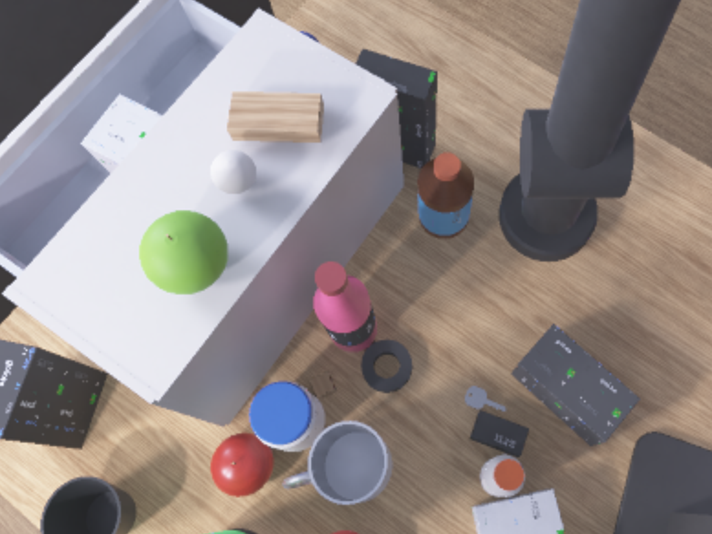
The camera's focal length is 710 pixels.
> How far from the camera would you say the box at pixel 575,386 is? [m] Round it. Return JSON.
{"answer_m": 0.78}
> If you measured straight from the mug at pixel 346,465 to the spot at 284,320 with a ruler, what would you get? [m] Round it. Return JSON.
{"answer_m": 0.19}
> I'm wondering how far the box at pixel 575,386 is from the spot at 70,529. [m] Round it. Return JSON.
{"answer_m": 0.58}
> distance camera the bottle at pixel 445,196
[m] Round it. Return JSON.
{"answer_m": 0.82}
> Tell me how far into the scene the mug at pixel 346,465 sits, measured from the camera. [m] Round it. Return JSON.
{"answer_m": 0.85}
> Depth to the spot at 376,207, please. [m] Round it. Return JSON.
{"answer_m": 0.90}
> Compute the depth of the spot at 183,52 in camera coordinates. [m] Round it. Return JSON.
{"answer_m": 0.89}
> The spot at 502,423: less than 0.58 m from camera? Return JSON.
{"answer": false}
